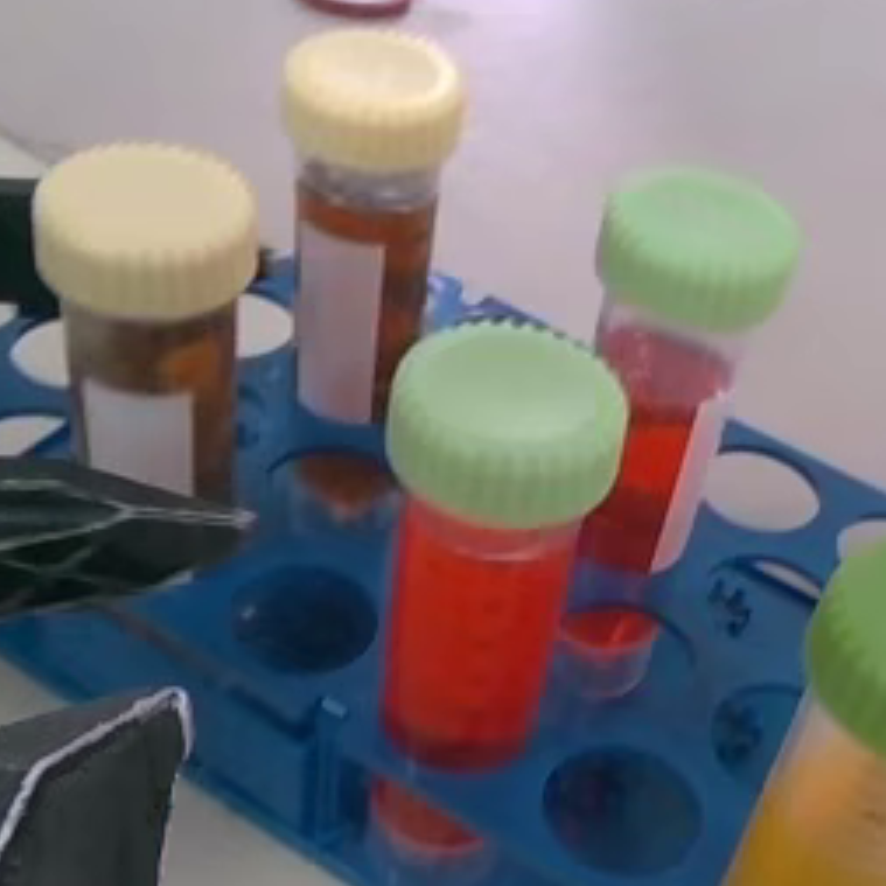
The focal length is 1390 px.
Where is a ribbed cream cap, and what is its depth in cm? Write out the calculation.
Location: (145, 232)
Edges: (36, 232), (257, 232)
Size in the image = 257 - 36 = 221 px
True size ~ 3.4 cm
Distance from the camera = focal length * true size / size in the image = 1390 * 3.4 / 221 = 21.4 cm
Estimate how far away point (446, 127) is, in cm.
24.5
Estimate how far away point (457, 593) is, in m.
0.203
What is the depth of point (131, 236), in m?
0.210
